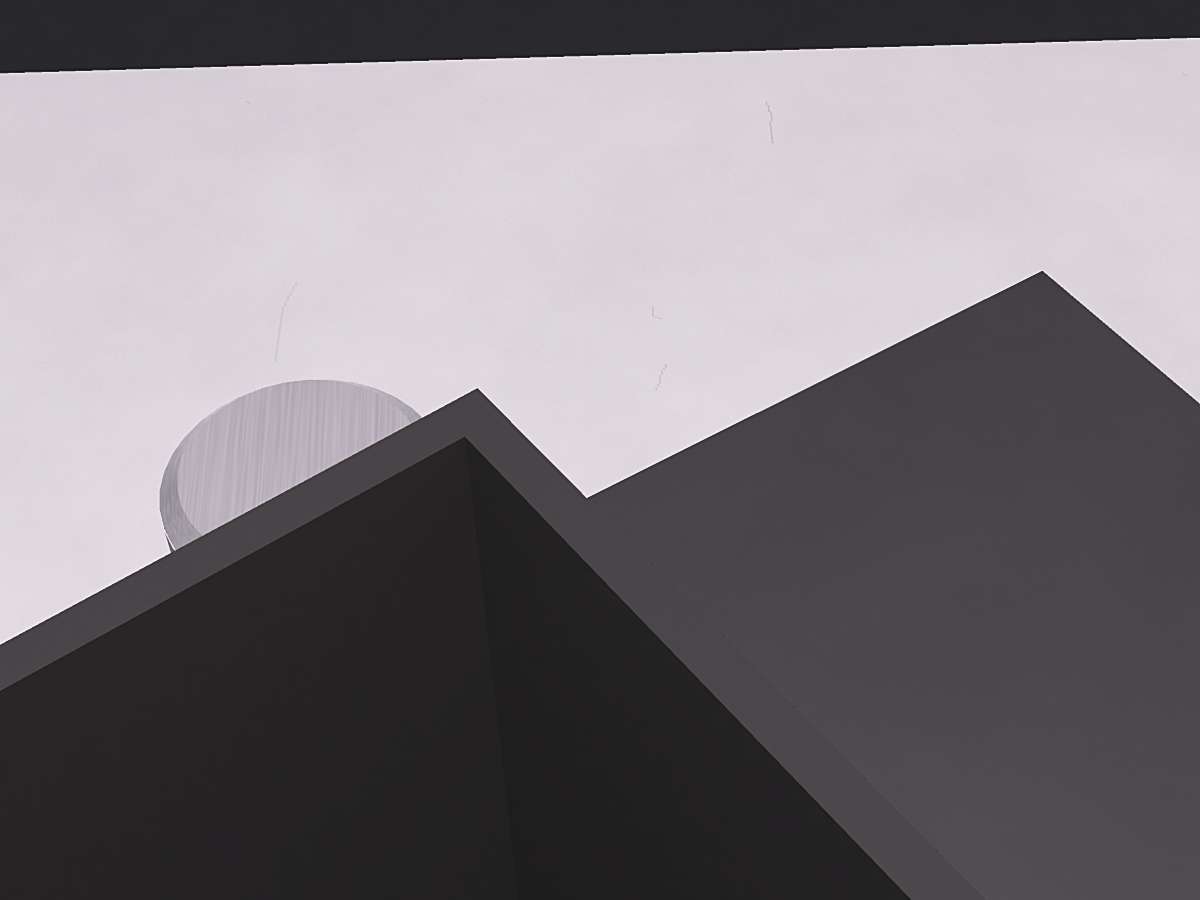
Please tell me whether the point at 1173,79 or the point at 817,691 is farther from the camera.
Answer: point at 1173,79
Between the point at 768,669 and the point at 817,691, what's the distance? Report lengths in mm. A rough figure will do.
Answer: 12
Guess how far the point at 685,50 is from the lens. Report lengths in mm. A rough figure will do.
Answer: 2079
